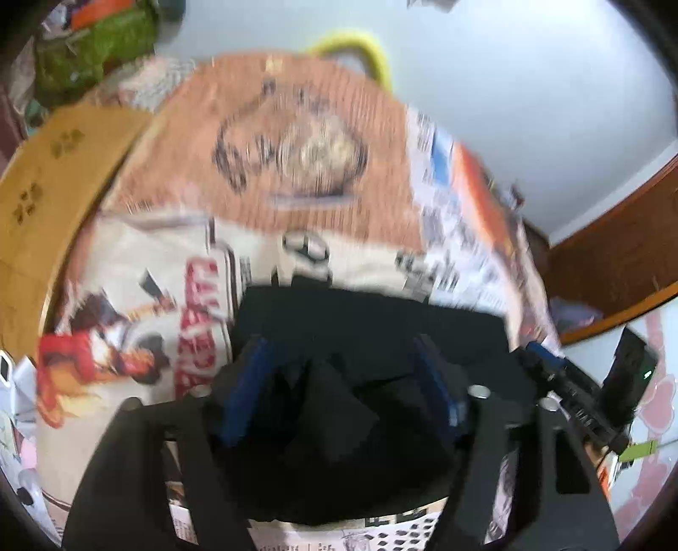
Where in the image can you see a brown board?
(55, 178)

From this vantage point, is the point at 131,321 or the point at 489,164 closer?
the point at 131,321

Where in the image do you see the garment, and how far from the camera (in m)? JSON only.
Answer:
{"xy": [365, 339], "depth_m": 0.223}

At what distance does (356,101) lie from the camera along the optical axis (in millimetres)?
397

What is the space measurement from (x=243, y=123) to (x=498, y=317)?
44.3 centimetres

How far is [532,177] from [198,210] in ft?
6.054

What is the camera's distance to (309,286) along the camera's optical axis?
0.250 metres

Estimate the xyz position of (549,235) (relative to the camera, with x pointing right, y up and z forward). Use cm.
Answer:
(186.6, 35.5, 176.3)

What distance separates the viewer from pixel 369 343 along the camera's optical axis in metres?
0.222

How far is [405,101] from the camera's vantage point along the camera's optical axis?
1046 mm

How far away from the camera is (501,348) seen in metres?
0.262

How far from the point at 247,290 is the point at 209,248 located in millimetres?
87

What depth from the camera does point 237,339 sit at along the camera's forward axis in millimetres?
214

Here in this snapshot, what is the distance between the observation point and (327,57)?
85.8 cm

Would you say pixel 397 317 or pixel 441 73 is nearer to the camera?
pixel 397 317

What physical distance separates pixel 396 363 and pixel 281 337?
4.02 inches

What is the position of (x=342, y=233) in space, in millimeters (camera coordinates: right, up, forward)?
(2, 51, 320)

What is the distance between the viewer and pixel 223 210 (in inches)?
11.33

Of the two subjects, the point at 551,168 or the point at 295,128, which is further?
the point at 551,168
